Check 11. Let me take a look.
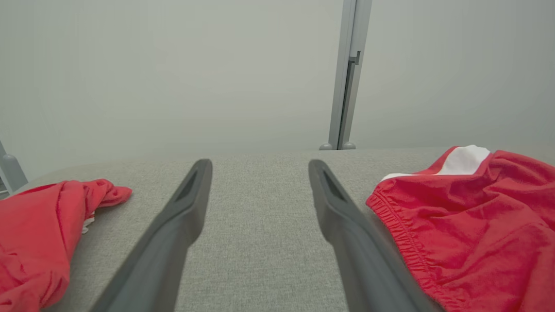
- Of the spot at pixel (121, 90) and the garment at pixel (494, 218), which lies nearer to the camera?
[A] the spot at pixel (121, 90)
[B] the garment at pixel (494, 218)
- [B] the garment at pixel (494, 218)
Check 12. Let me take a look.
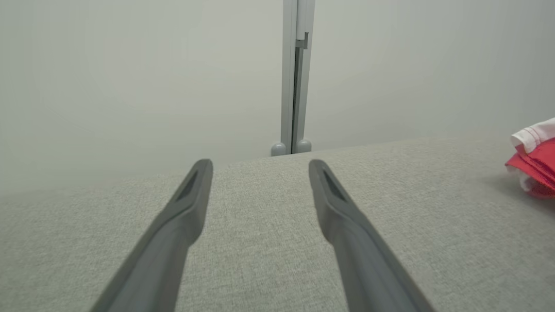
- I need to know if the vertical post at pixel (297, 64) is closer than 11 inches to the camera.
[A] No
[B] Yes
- [A] No
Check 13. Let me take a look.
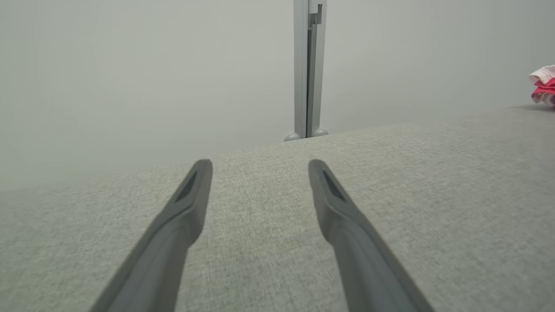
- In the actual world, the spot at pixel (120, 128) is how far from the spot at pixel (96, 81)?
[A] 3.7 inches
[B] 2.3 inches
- [A] 3.7 inches
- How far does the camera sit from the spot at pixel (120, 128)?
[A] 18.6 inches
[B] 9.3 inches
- [A] 18.6 inches
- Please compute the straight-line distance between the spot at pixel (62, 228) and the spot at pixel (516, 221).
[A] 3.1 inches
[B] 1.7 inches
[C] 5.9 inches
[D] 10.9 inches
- [D] 10.9 inches
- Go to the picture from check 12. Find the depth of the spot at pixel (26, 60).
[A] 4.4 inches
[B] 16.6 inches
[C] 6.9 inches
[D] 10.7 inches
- [B] 16.6 inches
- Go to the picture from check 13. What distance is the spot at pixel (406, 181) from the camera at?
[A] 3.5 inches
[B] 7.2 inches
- [B] 7.2 inches
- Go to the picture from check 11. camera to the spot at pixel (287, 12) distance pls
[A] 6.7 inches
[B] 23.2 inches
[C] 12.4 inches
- [B] 23.2 inches
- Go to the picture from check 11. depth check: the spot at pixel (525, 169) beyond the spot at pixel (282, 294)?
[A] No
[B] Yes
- [B] Yes
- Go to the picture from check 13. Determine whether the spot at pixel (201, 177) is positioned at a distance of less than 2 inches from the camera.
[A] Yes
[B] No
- [B] No
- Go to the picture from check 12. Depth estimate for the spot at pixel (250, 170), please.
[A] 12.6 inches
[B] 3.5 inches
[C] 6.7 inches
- [A] 12.6 inches
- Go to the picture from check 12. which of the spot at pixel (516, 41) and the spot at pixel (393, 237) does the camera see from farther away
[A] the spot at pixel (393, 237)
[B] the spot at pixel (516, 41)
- [B] the spot at pixel (516, 41)
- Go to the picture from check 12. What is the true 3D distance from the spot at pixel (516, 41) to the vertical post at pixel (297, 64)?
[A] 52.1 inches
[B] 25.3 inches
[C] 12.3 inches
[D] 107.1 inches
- [B] 25.3 inches
